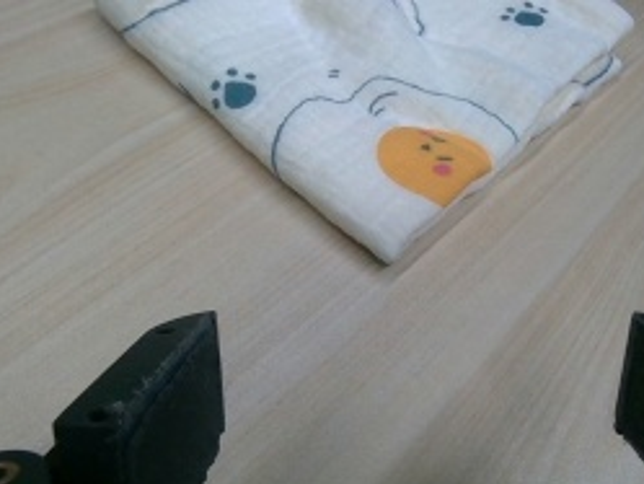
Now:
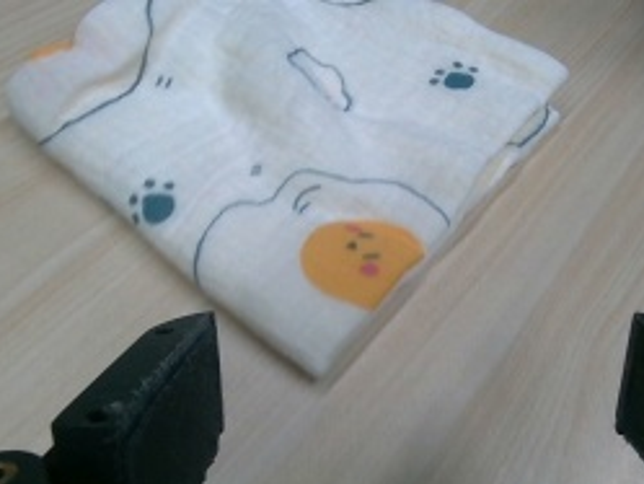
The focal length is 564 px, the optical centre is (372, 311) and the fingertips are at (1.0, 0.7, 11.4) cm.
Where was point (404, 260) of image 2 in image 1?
[475, 167]
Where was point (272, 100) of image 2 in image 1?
[353, 11]
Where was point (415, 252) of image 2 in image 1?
[484, 162]
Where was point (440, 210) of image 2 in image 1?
[510, 128]
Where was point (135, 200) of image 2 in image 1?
[217, 86]
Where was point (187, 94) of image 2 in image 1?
[268, 3]
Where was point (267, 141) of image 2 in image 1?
[345, 49]
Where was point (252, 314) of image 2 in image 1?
[327, 196]
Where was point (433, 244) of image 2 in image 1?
[501, 158]
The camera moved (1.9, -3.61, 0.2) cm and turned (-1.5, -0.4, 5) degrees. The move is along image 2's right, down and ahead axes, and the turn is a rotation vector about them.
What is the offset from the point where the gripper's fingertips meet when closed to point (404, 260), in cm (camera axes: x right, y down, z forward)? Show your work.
Match in image 1: (475, 167)
Lens distortion: small
Corrected for the turn = (475, 167) rotated by (1.5, 0.4, -5) degrees = (466, 142)
Shift in y = 142 - 260 = -118 px
Pixels from centre = 142 - 311 = -169 px
Depth = (focal length × move down - pixels from centre × move ahead) / shift = (564 × (-3.61) - (-169) × 0.2) / (-118) = (-2036.04 - (-33.8)) / (-118) = -2002.24 / (-118) = 17.0 cm
Right of the camera = (x - centre x) × depth / focal length = (404 - 372) × 17.0 / 564 = 1.0 cm
Down from the camera = (y - centre y) × depth / focal length = (260 - 311) × 17.0 / 564 = -1.5 cm
From the fingertips = (right, down, depth) - fingertips = (1.0, -1.5, 17.0) - (1.0, 0.7, 11.4) = (0.0, -2.2, 5.6) cm
Would the fingertips close on that exact spot? no
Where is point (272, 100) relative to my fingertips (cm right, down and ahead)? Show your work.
Match in image 1: (353, 11)
Lens distortion: small
Corrected for the turn = (353, 11) rotated by (1.5, 0.4, -5) degrees = (330, -5)
Shift in y = -5 - 100 = -105 px
Pixels from centre = -5 - 311 = -316 px
Depth = (focal length × move down - pixels from centre × move ahead) / shift = (564 × (-3.61) - (-316) × 0.2) / (-105) = (-2036.04 - (-63.2)) / (-105) = -1972.84 / (-105) = 18.8 cm
Right of the camera = (x - centre x) × depth / focal length = (272 - 372) × 18.8 / 564 = -3.3 cm
Down from the camera = (y - centre y) × depth / focal length = (100 - 311) × 18.8 / 564 = -7.0 cm
From the fingertips = (right, down, depth) - fingertips = (-3.3, -7.0, 18.8) - (1.0, 0.7, 11.4) = (-4.3, -7.7, 7.4) cm
Would the fingertips close on that exact spot? no
